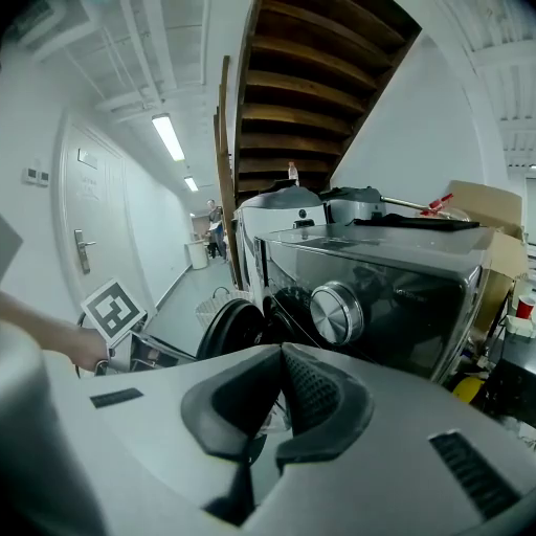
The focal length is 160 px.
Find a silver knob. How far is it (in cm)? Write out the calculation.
Pixel: (333, 311)
Edges: (324, 284), (349, 342)
Span in pixels = √((349 - 324)² + (342 - 284)²) = 63 px
Actual span ≈ 5.9 cm
Depth = focal length × actual span / span in pixels = 160 × 5.9 / 63 = 15.0 cm
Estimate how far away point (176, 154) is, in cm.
187.8
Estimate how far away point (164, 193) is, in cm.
277.3
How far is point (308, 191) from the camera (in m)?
0.915
